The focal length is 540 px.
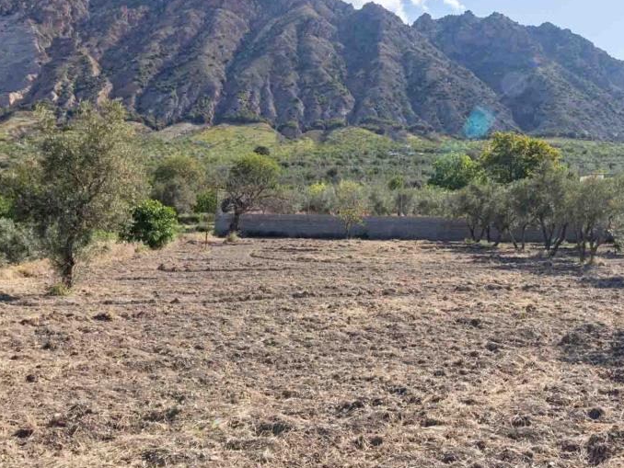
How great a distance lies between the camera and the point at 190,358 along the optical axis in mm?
10536

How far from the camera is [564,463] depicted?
19.2 ft

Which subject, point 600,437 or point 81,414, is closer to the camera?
point 600,437

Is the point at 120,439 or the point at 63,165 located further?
the point at 63,165

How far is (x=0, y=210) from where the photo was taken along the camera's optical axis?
41.2 meters

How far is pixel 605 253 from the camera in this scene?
2898 cm

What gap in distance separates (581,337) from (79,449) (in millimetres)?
9525

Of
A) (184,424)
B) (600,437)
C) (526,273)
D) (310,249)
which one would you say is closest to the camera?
(600,437)

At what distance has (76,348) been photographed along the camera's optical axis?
37.4ft

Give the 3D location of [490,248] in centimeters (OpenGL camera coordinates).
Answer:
(1138, -94, -3285)

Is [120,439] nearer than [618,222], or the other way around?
[120,439]

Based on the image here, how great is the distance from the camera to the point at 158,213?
32159mm

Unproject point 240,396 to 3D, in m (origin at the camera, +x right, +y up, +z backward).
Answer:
(-1.00, -2.46, -8.45)

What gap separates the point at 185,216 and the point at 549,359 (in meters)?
43.9

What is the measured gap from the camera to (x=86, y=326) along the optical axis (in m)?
13.3

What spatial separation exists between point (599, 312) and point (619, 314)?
0.53 m

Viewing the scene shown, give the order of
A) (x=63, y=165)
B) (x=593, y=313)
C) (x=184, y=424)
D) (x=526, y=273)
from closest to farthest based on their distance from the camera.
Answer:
(x=184, y=424)
(x=593, y=313)
(x=63, y=165)
(x=526, y=273)

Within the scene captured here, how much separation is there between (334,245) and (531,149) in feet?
84.9

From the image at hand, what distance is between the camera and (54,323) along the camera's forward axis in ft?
45.1

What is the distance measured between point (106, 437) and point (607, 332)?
10179 mm

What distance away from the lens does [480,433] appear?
6732 mm

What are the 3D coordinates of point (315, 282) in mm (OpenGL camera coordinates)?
(264, -1733, -19434)

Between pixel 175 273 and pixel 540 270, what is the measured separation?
15246mm
